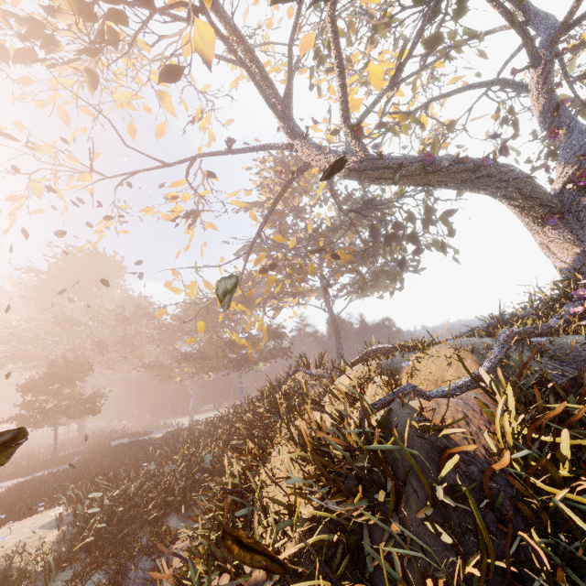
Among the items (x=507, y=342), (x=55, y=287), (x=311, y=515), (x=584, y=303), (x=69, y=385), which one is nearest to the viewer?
(x=311, y=515)

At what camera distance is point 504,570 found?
9.78 ft

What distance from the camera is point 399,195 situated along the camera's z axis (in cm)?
1427

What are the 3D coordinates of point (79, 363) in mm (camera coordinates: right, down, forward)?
(-19793, 6569, 27125)

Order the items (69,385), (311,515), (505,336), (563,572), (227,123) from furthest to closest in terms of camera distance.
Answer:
(69,385) > (227,123) > (505,336) > (311,515) > (563,572)

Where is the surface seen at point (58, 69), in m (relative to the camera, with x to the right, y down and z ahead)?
(-9.51, -9.07, 11.87)

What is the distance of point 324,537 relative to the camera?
3869 millimetres

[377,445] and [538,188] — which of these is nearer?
[377,445]

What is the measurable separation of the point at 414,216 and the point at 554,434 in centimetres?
1188

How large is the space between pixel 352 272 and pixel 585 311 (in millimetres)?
25668

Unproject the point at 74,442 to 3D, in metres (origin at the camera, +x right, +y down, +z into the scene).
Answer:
(-26.88, 18.43, 36.06)

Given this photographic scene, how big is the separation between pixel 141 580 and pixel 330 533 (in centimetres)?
787

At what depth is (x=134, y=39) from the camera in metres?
10.2

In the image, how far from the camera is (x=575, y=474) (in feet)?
11.2

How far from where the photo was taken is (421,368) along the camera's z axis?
783 cm

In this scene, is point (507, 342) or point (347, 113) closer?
point (507, 342)

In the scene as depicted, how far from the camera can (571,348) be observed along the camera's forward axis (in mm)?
6125

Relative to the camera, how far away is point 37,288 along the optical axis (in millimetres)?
39281

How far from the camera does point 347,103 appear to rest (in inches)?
343

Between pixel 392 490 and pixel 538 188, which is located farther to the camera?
pixel 538 188

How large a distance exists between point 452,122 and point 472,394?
1290cm

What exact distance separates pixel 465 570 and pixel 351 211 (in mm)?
13814

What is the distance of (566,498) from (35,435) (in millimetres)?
76419
